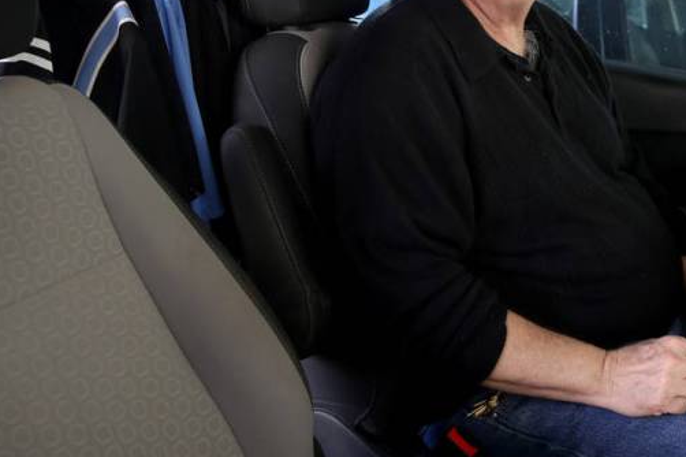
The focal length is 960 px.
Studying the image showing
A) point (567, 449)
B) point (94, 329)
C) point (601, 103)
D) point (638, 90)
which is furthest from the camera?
point (638, 90)

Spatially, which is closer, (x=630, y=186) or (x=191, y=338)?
(x=191, y=338)

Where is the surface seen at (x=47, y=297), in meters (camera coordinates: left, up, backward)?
(0.31, -0.07, -1.06)

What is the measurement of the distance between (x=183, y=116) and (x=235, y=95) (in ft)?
0.36

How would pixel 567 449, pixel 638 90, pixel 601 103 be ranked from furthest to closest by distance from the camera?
1. pixel 638 90
2. pixel 601 103
3. pixel 567 449

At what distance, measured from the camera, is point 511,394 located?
154 centimetres

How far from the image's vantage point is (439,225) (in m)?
1.45

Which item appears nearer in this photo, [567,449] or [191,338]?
[191,338]

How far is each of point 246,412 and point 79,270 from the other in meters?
0.27

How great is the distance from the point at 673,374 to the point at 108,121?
0.87m

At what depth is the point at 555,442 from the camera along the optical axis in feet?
4.91

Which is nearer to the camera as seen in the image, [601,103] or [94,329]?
[94,329]

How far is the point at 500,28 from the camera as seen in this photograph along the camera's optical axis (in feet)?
5.50

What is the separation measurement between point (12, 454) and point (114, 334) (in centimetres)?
17

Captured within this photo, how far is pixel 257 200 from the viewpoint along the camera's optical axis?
4.78 ft

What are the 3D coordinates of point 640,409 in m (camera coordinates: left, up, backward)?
(-0.44, -0.27, -1.42)

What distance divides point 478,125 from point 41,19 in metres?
0.87

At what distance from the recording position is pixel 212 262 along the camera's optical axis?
1.22 m

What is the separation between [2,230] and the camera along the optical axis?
1.05m

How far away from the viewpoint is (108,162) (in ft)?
3.79

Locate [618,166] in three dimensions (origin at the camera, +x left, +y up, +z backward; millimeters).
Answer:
(-520, 116, -1773)

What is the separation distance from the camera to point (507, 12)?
1.66 meters

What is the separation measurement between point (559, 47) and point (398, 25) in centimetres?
41
